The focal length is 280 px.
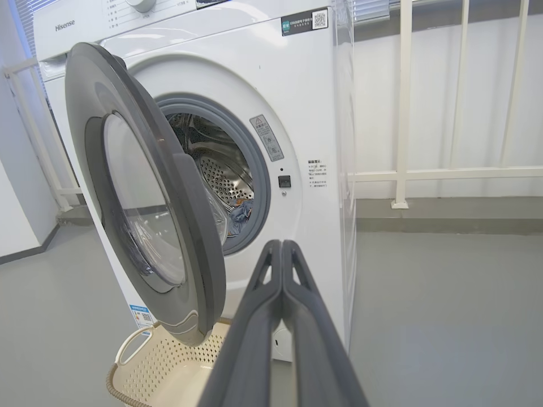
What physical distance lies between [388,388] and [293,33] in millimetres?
680

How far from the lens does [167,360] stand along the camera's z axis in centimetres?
65.7

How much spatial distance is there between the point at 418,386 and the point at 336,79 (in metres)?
0.613

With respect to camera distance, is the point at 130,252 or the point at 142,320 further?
the point at 142,320

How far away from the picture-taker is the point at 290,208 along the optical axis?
19.75 inches

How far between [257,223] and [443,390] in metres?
0.499

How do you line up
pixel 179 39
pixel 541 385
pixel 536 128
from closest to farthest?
pixel 179 39 → pixel 541 385 → pixel 536 128

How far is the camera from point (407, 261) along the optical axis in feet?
3.236

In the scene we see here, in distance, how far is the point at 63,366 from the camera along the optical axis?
729 millimetres

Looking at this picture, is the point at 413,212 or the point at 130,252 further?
the point at 413,212

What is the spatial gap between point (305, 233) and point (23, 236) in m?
1.675

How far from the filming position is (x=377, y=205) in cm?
125.7

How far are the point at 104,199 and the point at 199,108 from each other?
278mm

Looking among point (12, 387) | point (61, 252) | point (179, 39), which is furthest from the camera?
point (61, 252)

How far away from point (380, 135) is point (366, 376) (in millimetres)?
892

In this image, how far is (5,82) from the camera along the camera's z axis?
151.6cm

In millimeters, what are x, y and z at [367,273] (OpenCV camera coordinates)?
(329, 240, 949)

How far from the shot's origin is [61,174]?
169.1cm

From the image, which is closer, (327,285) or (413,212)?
(327,285)

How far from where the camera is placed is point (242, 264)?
0.584m

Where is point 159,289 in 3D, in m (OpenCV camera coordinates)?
(-0.202, 0.156, 0.506)

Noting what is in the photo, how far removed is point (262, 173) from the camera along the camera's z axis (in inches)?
19.20

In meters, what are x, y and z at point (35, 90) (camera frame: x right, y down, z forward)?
(-1.327, -0.634, 1.521)
